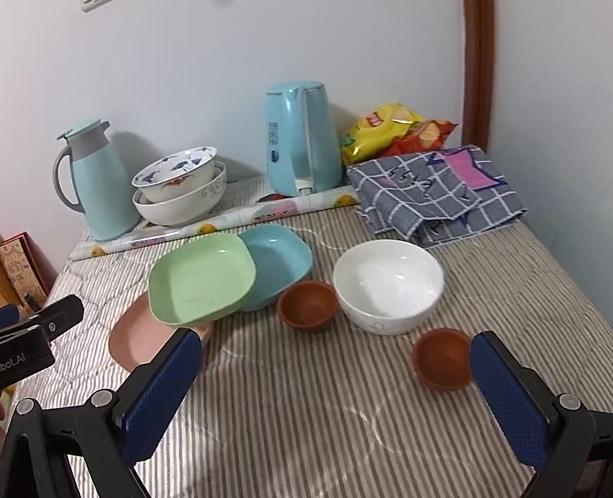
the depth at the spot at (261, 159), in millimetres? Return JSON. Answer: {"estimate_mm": 693}
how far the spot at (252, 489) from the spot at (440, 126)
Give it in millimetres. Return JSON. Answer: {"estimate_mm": 637}
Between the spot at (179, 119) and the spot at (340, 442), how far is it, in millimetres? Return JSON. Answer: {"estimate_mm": 651}
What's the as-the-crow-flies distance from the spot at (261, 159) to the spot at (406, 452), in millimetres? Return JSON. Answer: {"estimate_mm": 628}
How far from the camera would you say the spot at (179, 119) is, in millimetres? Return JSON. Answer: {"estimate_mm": 606}
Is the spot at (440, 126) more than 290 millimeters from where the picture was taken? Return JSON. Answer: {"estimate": true}
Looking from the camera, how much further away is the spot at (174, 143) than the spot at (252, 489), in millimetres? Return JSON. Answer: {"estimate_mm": 400}
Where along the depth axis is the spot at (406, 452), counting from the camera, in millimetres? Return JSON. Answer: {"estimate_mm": 244}
